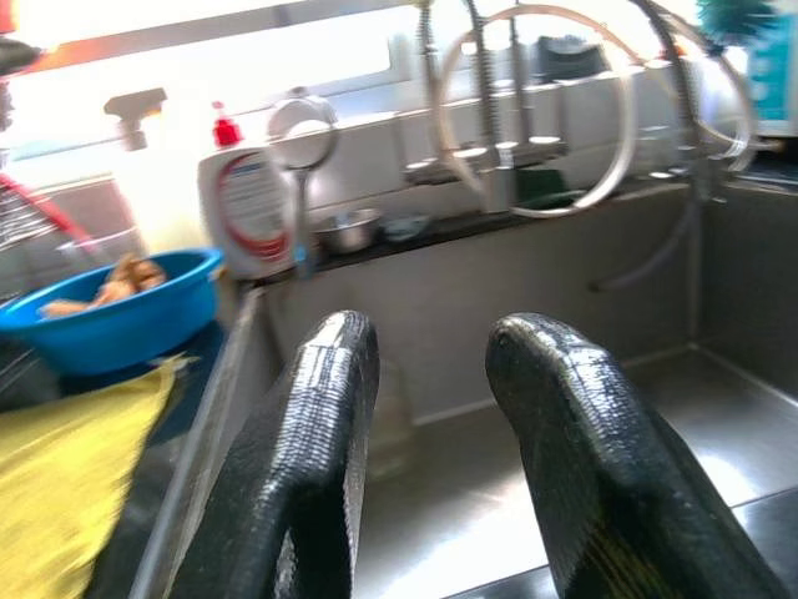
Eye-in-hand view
Looking at the picture, what's the actual width of the plastic bottle at (245, 194)?
87 mm

How much length does the plastic bottle at (245, 194) have?
160 mm

Depth of the plastic bottle at (245, 194) from the viewer?
505 mm

